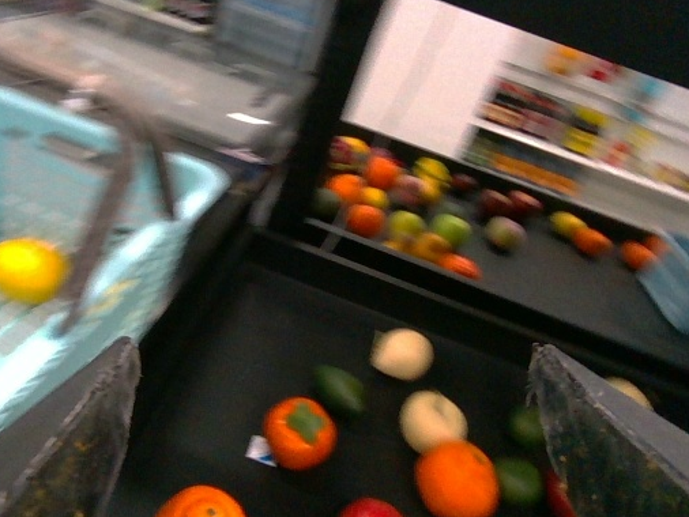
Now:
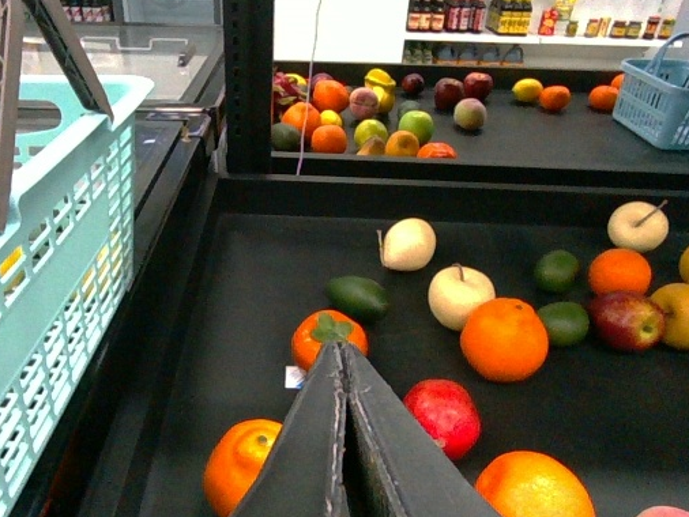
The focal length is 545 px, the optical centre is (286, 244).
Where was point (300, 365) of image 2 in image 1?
[266, 440]
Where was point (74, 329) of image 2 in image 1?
hidden
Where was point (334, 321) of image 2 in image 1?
[310, 413]
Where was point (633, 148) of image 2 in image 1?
[649, 319]
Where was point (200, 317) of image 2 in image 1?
[195, 360]
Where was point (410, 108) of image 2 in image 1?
[450, 211]
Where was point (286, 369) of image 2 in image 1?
[253, 438]
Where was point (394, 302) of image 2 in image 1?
[372, 406]
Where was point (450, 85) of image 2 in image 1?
[495, 198]
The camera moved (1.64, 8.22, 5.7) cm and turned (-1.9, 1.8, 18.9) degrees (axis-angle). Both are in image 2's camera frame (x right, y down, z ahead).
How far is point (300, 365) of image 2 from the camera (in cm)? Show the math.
In image 1: (266, 440)
Lens distortion: small
With the camera's turn undone = (266, 440) rotated by (1.9, -1.8, -18.9) degrees = (310, 419)
Parallax in y = 419 - 365 = 54 px
Pixels from centre = 419 - 244 = 175 px
Depth = (focal length × move down - pixels from centre × move ahead) / parallax = (545 × 8.22 - 175 × 5.7) / 54 = (4479.9 - 997.5) / 54 = 3482.4 / 54 = 64.5 cm
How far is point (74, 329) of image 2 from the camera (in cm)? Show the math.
In image 1: hidden, so can't triangulate
Depth by eye ≈ 38.5 cm
